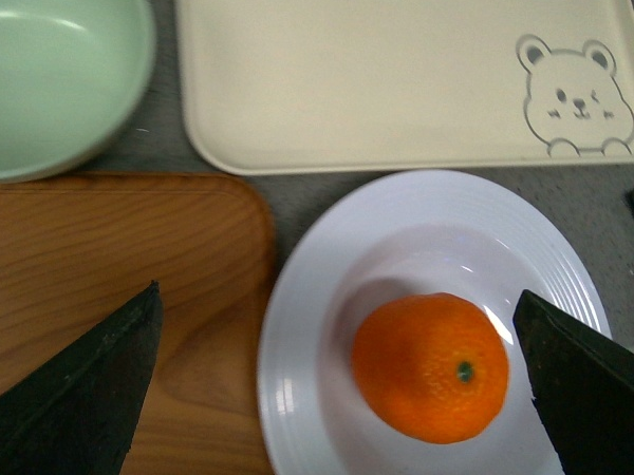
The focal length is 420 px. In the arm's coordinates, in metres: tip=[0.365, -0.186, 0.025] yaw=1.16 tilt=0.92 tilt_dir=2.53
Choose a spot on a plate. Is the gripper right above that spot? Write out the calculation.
Plate: pixel (301, 338)
Where the gripper would land: (247, 350)
Gap right in the image ≈ 0.025 m
Gap up in the image ≈ 0.006 m
Image right, in the arm's axes = (cos(yaw), sin(yaw)) = (cos(1.16), sin(1.16)) = (0.399, 0.917)
Image up, in the arm's axes = (-sin(yaw), cos(yaw)) = (-0.917, 0.399)
Move = gap right * image right + gap up * image up = 0.025 * (0.399, 0.917) + 0.006 * (-0.917, 0.399) = (0.004, 0.025) m
Goal = tip + move = (0.365, -0.186) + (0.004, 0.025) = (0.369, -0.161) m
Distance to move = sqrt(0.004^2 + 0.025^2) = 0.025 m
Lined up (within 0.02 m)? 0.025 >= 0.02, so no
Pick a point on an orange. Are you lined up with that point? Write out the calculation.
Orange: pixel (429, 365)
Where the gripper would land: (247, 350)
Gap right in the image ≈ 0.070 m
Gap up in the image ≈ -0.008 m
Image right, in the arm's axes = (cos(yaw), sin(yaw)) = (cos(1.16), sin(1.16)) = (0.399, 0.917)
Image up, in the arm's axes = (-sin(yaw), cos(yaw)) = (-0.917, 0.399)
Move = gap right * image right + gap up * image up = 0.070 * (0.399, 0.917) + (-0.008) * (-0.917, 0.399) = (0.035, 0.061) m
Goal = tip + move = (0.365, -0.186) + (0.035, 0.061) = (0.400, -0.125) m
Distance to move = sqrt(0.035^2 + 0.061^2) = 0.070 m
Lined up (within 0.02 m)? 0.070 >= 0.02, so no
